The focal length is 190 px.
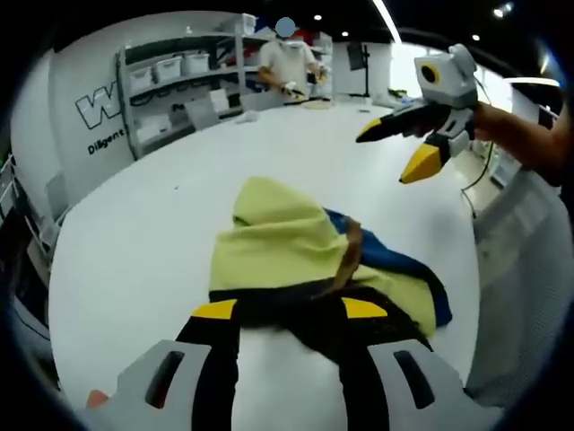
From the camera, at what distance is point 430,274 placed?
0.147 meters

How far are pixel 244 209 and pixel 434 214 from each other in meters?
0.307

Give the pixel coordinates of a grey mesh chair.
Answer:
(520, 296)

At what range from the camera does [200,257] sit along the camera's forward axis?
0.227 m

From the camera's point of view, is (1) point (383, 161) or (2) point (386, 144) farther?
(2) point (386, 144)

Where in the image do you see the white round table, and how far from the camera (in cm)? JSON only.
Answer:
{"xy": [143, 224], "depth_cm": 28.6}

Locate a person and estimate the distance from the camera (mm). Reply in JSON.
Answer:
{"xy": [287, 63], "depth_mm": 1235}

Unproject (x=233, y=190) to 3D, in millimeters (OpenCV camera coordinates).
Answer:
(-109, -46, 348)

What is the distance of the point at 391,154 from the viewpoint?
0.465 m

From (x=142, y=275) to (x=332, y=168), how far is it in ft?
1.331

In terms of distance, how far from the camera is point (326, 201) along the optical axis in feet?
0.997

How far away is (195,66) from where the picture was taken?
1.434 meters

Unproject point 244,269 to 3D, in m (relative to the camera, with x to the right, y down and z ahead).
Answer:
(-0.046, 0.054, 0.180)

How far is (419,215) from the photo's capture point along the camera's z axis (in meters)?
0.262

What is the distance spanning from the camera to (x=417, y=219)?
0.841 ft

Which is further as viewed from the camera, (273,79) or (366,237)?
(273,79)

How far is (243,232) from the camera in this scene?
0.677ft

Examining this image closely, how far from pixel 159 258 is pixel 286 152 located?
0.395m

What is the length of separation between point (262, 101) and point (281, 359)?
1557mm

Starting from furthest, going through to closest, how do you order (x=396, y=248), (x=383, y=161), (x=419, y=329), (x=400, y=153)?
(x=400, y=153)
(x=383, y=161)
(x=396, y=248)
(x=419, y=329)
